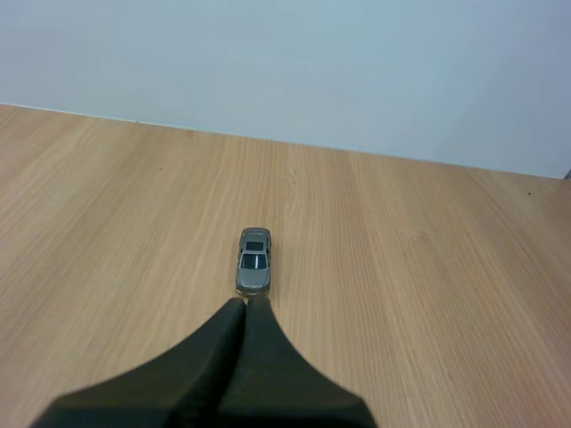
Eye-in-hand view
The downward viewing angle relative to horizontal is 39°.
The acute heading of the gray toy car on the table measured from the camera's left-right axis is 87°.
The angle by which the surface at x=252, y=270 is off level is 17°.
